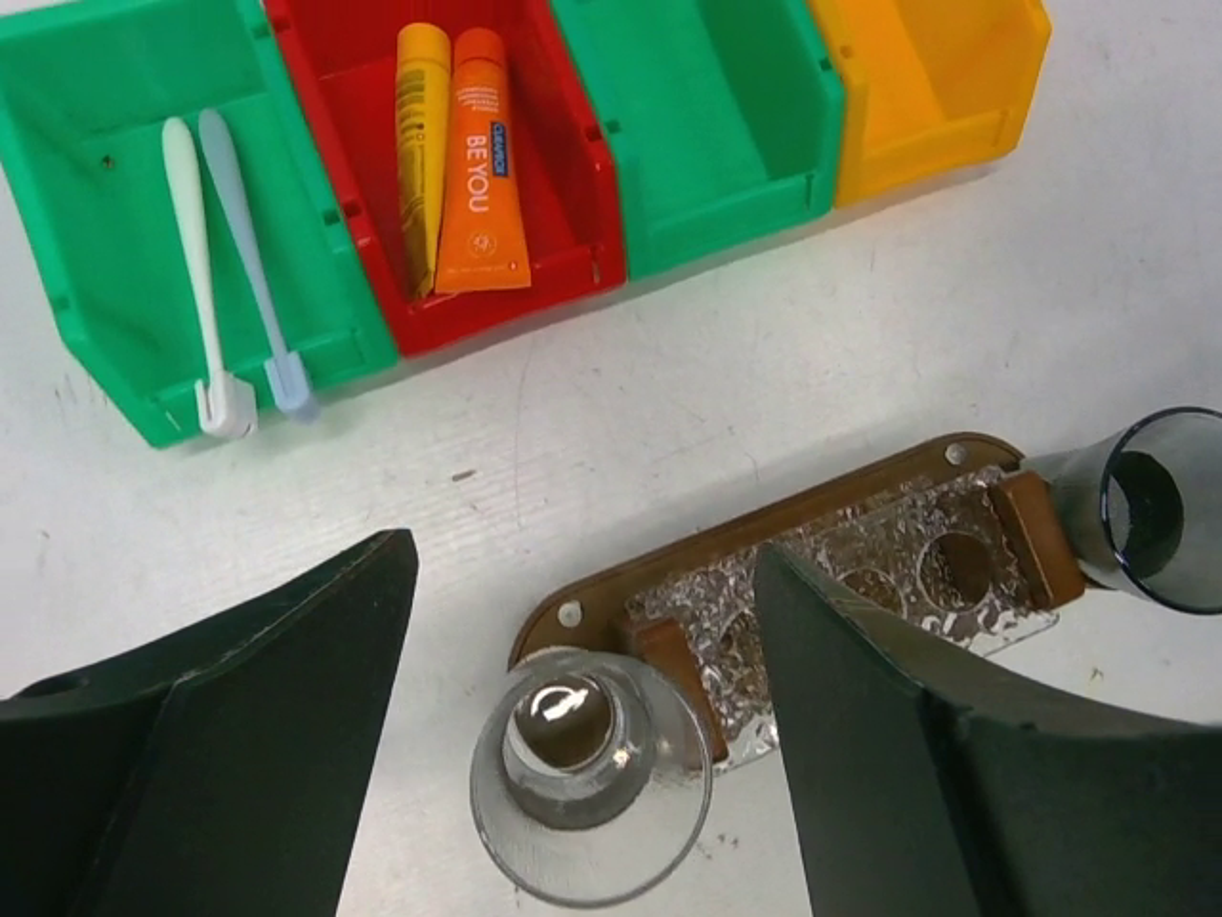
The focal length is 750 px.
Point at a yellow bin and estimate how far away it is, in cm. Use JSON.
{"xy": [940, 75], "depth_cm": 44.1}
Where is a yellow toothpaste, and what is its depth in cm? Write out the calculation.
Location: (422, 85)
Endpoints: (398, 159), (446, 161)
Size in pixels = sqrt((446 - 398)^2 + (161 - 159)^2) = 48 px
Actual size ≈ 2.4 cm
Depth = focal length * actual size / size in pixels = 750 * 2.4 / 48 = 37.5 cm
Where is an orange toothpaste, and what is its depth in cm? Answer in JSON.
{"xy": [485, 256], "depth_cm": 35.7}
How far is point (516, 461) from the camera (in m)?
0.40
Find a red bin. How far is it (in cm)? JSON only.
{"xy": [337, 46], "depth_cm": 38.3}
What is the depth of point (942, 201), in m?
0.45
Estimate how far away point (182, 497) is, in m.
0.37
